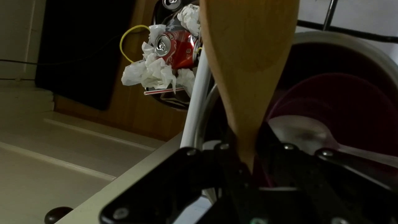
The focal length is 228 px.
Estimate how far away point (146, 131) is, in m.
1.315
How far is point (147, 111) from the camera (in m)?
1.294
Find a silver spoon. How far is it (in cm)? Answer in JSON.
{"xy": [302, 131], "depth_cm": 19.7}
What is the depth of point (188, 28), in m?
0.562
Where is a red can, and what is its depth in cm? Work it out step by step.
Location: (181, 48)
Endpoints: (154, 49), (197, 49)
Size in the image = 197 - 154 = 43 px
Actual size ≈ 10.4 cm
Depth = focal length · actual size / size in the image = 228 · 10.4 / 43 = 55.1 cm
